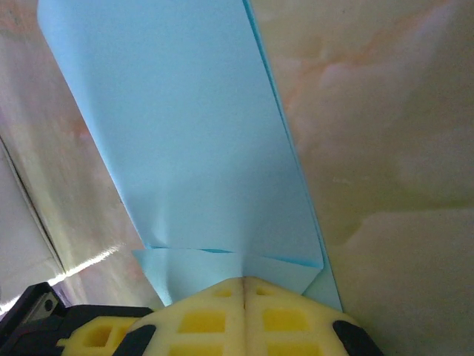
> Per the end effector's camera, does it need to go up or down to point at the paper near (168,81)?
Up
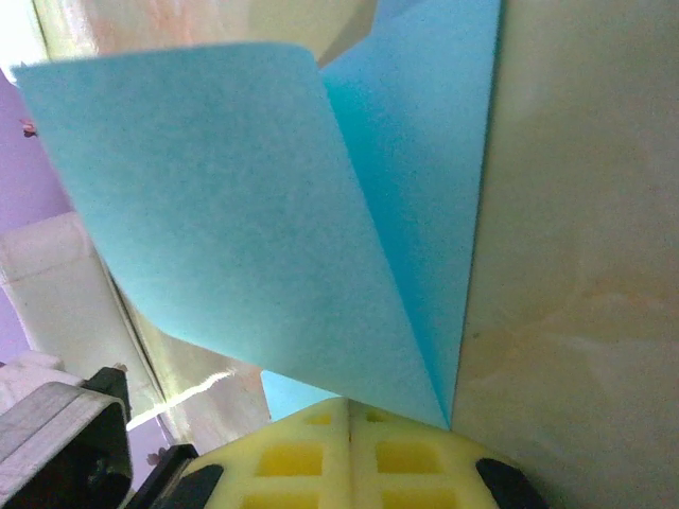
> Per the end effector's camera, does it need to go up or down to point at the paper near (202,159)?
Up
